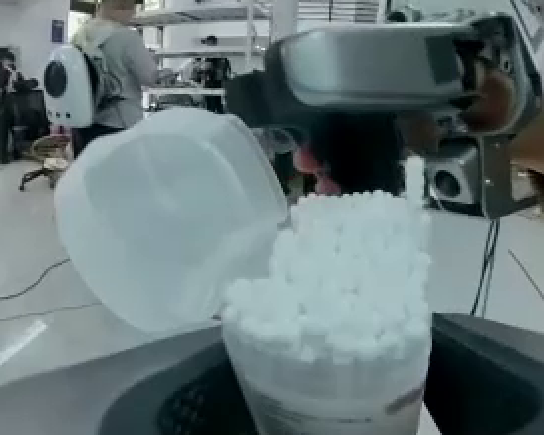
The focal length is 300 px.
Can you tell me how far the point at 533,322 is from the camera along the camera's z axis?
48.03 inches

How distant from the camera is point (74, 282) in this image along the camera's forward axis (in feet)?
5.710

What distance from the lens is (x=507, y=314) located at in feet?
4.330

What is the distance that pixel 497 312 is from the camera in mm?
1350
